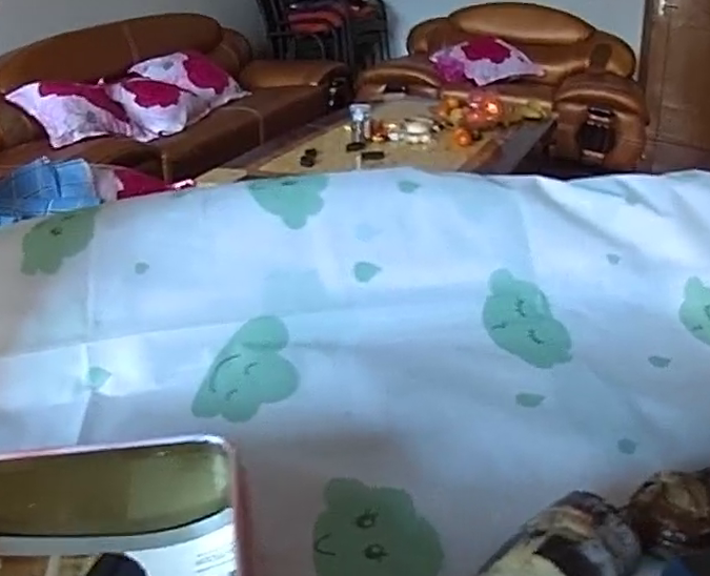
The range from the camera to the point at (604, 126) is 299 centimetres.
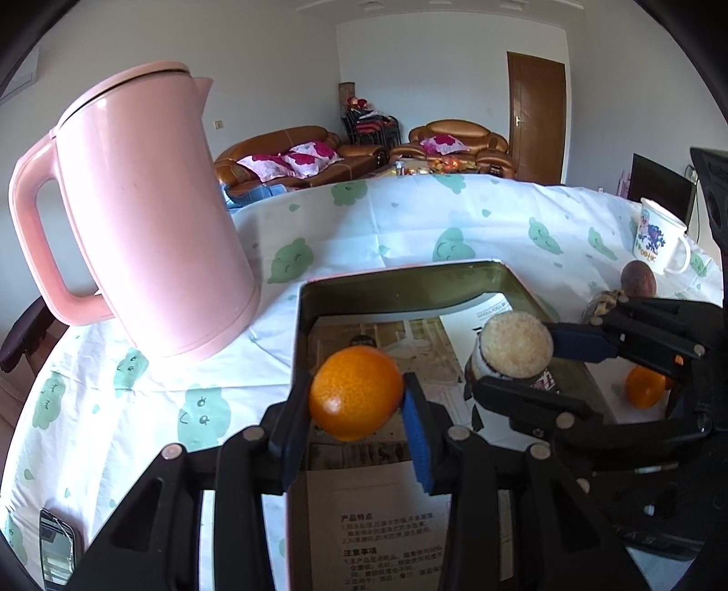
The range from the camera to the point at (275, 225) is 30 centimetres.
